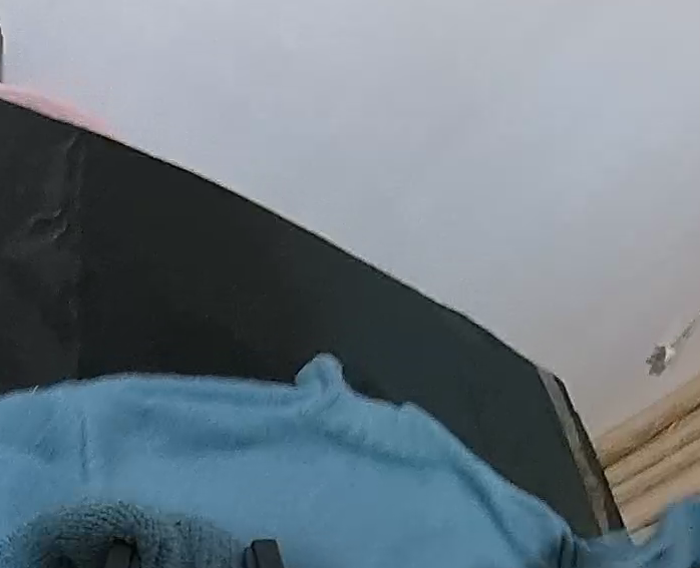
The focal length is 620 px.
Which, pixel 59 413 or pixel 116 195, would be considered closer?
pixel 59 413

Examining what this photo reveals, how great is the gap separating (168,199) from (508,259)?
30.23 inches

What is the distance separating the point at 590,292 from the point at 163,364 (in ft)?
3.125

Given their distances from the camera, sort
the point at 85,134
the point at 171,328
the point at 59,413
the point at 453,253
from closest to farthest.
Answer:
1. the point at 59,413
2. the point at 171,328
3. the point at 85,134
4. the point at 453,253

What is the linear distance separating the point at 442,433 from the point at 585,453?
359 mm

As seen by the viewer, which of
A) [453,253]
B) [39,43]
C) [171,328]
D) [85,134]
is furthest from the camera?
[453,253]

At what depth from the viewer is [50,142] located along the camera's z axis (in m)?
0.302

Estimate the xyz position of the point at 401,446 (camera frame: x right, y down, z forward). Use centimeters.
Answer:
(3.0, 8.6, 32.5)

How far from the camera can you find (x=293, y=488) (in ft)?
0.839

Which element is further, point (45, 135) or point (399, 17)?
point (399, 17)

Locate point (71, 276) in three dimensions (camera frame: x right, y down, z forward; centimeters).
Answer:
(-12.1, -0.6, 25.2)

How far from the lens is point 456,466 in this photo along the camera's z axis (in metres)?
0.356

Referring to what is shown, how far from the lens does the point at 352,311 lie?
0.418m

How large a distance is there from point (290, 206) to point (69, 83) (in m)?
0.382

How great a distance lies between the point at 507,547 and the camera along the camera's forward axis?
13.82 inches

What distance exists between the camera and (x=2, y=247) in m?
0.233

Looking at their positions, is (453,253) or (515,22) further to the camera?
(453,253)

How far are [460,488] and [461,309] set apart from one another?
0.734 meters

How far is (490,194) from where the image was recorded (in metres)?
0.946

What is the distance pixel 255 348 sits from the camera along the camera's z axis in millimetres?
315

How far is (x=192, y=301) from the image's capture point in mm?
302

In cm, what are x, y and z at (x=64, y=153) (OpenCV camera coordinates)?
(-14.9, -7.6, 30.3)

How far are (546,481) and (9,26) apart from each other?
871 millimetres
